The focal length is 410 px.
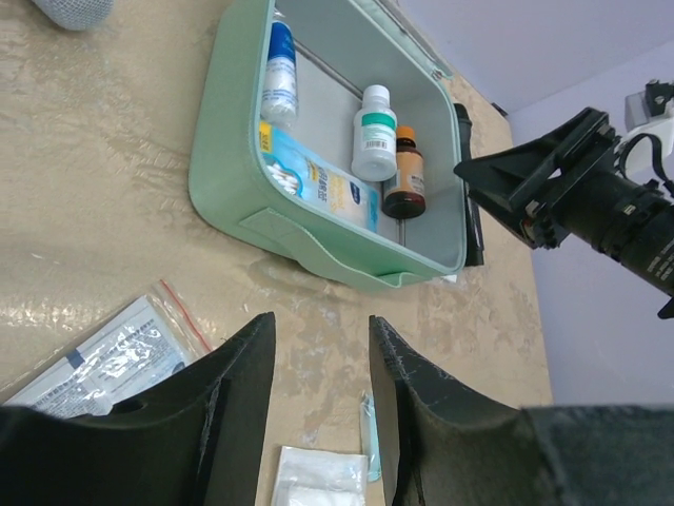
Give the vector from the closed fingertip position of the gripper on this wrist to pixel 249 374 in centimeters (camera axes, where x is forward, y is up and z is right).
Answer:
(-4.9, -0.4, -1.5)

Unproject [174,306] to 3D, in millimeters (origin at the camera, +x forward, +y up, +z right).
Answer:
(269, -33, -111)

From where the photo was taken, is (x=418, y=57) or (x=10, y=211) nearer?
(x=10, y=211)

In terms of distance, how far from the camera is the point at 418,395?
0.078m

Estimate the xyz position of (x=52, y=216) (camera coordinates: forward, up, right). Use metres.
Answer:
(0.230, 0.023, -0.165)

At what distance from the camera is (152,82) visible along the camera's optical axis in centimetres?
29.3

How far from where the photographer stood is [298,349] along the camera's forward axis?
335 mm

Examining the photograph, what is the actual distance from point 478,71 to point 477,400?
82.4cm

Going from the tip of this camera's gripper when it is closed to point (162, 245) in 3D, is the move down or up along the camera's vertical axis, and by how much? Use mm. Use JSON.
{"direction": "up", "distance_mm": 32}

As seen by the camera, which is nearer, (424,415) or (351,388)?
(424,415)

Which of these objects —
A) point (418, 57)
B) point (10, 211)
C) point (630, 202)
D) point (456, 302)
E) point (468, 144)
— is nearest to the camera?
point (10, 211)

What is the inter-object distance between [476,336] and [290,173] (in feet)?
1.185

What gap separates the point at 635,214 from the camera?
0.295m

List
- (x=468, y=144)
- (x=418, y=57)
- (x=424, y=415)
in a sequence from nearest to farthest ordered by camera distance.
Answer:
(x=424, y=415) → (x=418, y=57) → (x=468, y=144)

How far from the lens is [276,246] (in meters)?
0.314

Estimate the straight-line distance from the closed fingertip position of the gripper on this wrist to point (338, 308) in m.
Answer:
0.231

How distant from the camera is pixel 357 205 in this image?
0.397 m

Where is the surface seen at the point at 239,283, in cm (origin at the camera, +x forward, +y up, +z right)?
(31.0, -2.0, -7.8)

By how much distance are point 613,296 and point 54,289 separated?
2.555ft

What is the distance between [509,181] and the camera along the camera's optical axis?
354 millimetres

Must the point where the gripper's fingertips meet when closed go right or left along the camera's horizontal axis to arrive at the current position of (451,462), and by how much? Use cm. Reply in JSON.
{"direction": "right", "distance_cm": 2.1}

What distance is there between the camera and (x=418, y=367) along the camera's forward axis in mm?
95

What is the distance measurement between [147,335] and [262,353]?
0.163m

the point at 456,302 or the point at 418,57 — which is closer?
the point at 418,57

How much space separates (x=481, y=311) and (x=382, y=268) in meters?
0.290

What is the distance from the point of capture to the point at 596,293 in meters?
0.710

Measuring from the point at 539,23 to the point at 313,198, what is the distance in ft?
1.925
